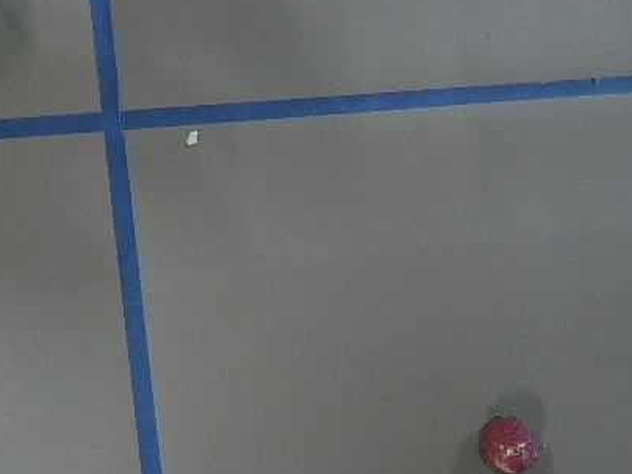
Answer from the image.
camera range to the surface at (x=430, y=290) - 0.393 meters.
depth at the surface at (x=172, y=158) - 0.379 meters.
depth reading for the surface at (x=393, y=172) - 0.396 meters.
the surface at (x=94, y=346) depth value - 0.366 meters.
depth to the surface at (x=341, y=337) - 0.384 meters.
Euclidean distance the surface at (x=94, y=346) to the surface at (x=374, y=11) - 0.230 meters.
